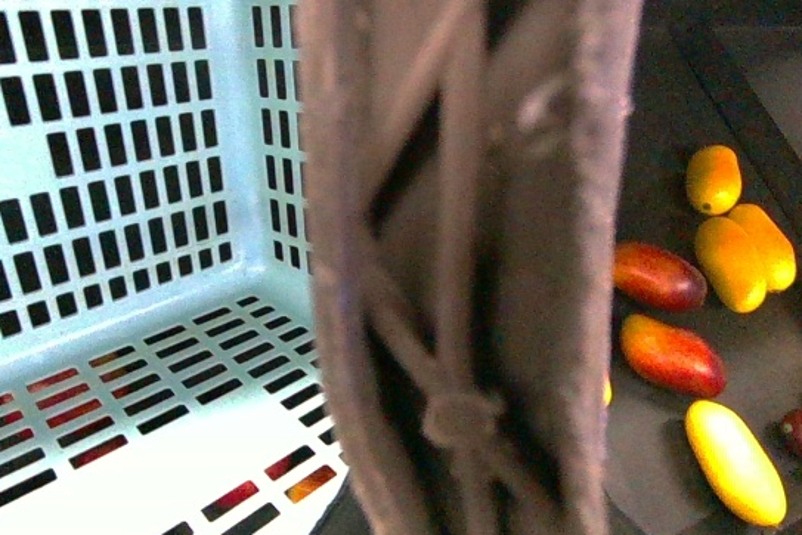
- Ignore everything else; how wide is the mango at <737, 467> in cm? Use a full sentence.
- The breadth of the mango at <737, 467> is about 5.6 centimeters.
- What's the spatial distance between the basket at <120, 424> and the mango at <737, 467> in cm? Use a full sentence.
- In the real scene, the basket at <120, 424> and the mango at <737, 467> are separated by 52.0 centimeters, point to point.
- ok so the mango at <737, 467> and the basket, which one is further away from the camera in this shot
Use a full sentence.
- Of the mango at <737, 467> and the basket, the more remote from the camera is the mango.
